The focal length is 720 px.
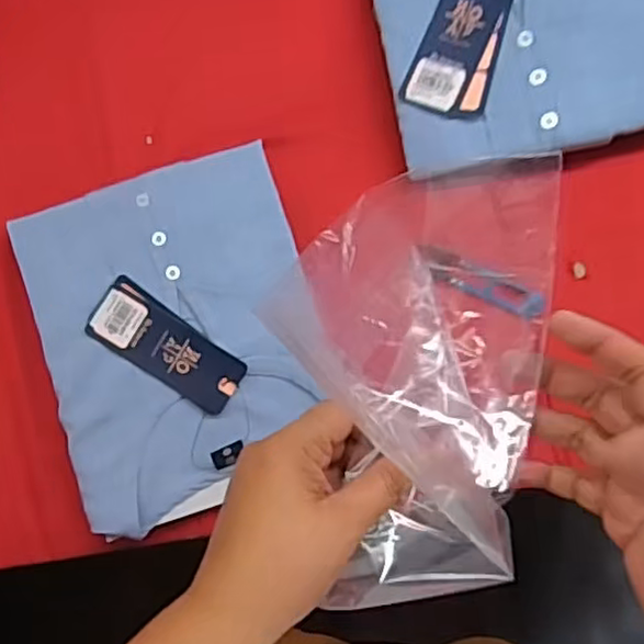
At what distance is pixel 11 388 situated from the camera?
536 mm

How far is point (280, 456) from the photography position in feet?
1.158

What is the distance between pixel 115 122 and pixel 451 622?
100.5cm

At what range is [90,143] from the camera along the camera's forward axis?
0.589 m

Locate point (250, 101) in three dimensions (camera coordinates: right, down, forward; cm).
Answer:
(-6.8, -18.1, 61.7)

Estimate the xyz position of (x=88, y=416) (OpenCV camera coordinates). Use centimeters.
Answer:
(-18.0, 7.3, 51.6)

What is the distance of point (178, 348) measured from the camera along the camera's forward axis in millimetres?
531

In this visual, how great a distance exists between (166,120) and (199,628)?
0.423 meters

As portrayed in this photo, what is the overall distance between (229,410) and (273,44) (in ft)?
1.028

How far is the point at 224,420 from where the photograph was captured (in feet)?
1.746

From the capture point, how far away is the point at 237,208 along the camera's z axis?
0.555 m

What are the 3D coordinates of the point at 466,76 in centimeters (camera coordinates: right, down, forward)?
(9.6, -17.6, 57.3)

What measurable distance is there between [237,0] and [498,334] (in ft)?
1.270

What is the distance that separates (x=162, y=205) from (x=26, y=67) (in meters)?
0.185

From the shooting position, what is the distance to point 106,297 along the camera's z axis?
0.524 meters

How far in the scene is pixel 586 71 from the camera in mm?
573

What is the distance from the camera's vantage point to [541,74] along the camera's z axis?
1.871 ft
